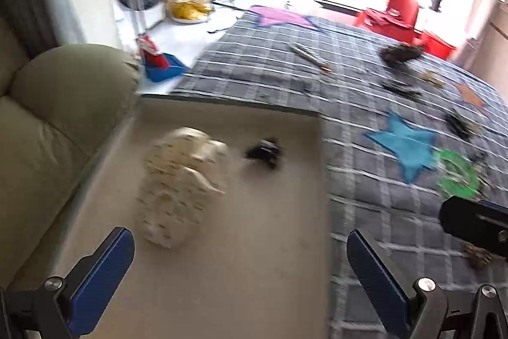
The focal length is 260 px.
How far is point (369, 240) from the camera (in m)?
0.093
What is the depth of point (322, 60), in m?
0.399
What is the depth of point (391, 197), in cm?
23.7
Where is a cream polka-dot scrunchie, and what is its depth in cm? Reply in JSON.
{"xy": [183, 183], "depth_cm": 19.4}
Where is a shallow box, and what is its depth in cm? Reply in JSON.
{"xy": [237, 287], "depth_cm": 18.0}
